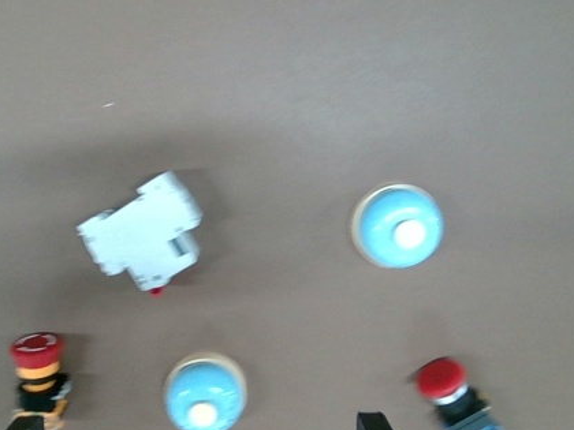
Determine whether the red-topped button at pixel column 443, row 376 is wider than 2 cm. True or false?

True.

